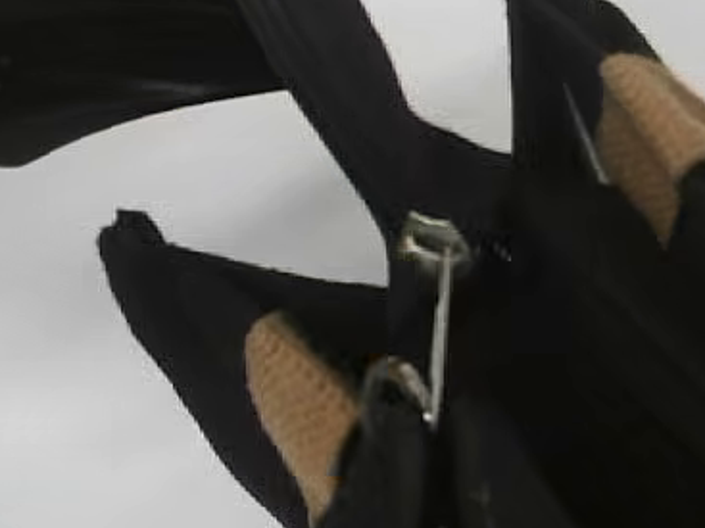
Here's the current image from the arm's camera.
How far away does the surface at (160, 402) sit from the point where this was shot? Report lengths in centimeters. 38.5 cm
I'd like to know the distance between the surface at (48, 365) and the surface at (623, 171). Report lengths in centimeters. 30.8 cm
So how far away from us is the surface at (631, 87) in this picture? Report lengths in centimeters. 16.0 cm
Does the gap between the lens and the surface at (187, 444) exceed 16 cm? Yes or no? yes
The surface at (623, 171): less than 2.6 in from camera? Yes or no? no
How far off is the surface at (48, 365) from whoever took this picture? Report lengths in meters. 0.412 m
